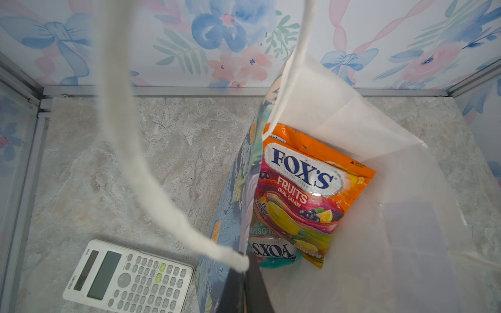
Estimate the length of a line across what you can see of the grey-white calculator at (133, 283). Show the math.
Real size ≈ 17.0 cm
Edges: (76, 268), (186, 298)
Size in pixels = √((186 - 76)² + (298 - 268)²) = 114 px
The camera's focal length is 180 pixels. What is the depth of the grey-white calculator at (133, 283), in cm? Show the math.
Depth = focal length × real size / size in pixels = 180 × 17.0 / 114 = 26.8 cm
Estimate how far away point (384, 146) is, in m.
0.148
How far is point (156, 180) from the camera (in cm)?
33.3
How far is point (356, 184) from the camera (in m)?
0.141
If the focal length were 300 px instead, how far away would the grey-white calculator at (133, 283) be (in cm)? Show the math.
Depth = focal length × real size / size in pixels = 300 × 17.0 / 114 = 44.7 cm
